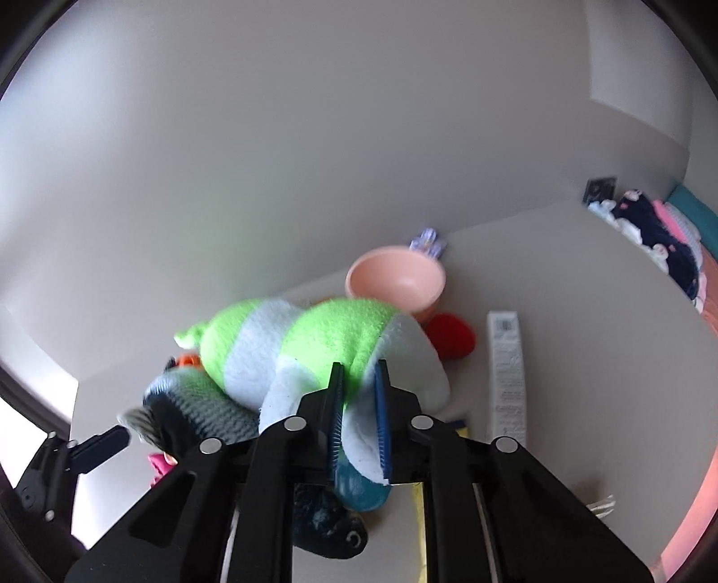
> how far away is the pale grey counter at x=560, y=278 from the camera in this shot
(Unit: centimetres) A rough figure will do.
26 centimetres.
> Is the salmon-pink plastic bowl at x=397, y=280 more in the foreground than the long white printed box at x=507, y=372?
No.
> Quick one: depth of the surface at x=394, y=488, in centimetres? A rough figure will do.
16 centimetres.
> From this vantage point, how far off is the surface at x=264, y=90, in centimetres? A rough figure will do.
17 centimetres.
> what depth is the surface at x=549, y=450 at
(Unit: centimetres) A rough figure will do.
15 centimetres.
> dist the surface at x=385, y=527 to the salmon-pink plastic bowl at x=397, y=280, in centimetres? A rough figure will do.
22 centimetres.
